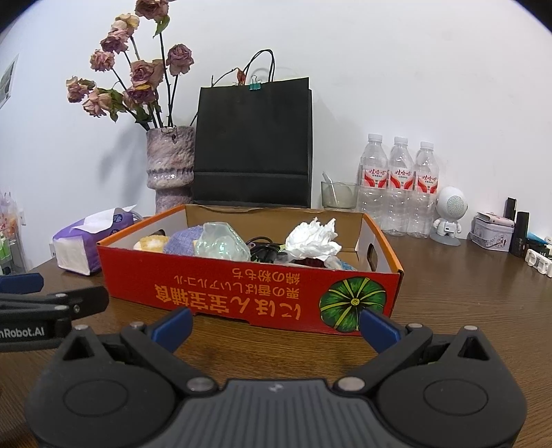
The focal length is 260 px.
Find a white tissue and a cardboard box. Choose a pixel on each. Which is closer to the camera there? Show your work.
White tissue: pixel (307, 240), depth: about 26.8 cm
Cardboard box: pixel (273, 296), depth: about 22.6 cm
Depths: 22.6 < 26.8
Closer to the camera: cardboard box
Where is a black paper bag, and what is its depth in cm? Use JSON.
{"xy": [254, 137], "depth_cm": 49.5}
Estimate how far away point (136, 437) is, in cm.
3.4
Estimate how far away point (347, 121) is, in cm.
53.9
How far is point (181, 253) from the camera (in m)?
0.286
